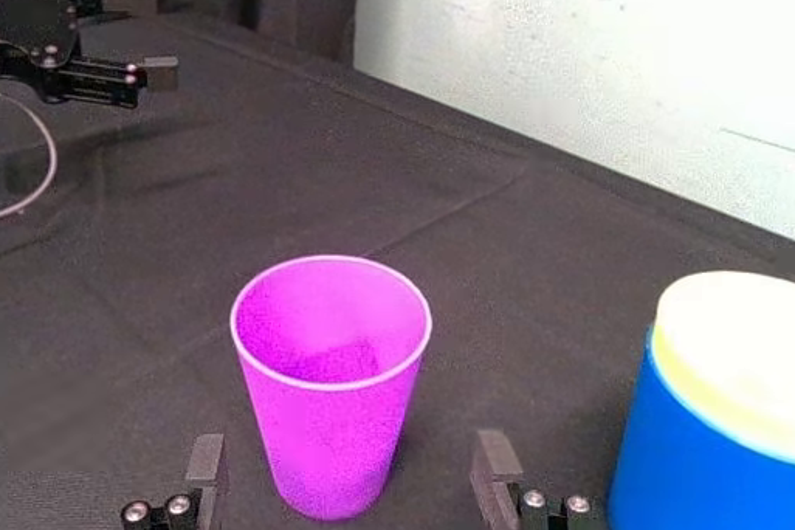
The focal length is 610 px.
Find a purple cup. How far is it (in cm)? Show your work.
Pixel: (330, 329)
Opposite edges: (311, 256), (379, 493)
Apparent size = sqrt((379 - 311)**2 + (493 - 256)**2) = 247 px
Physical size ~ 9.1 cm
Depth = focal length * physical size / apparent size = 610 * 9.1 / 247 = 22.5 cm
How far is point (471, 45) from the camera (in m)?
0.815
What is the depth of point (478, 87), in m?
0.832
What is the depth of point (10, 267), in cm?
35.5
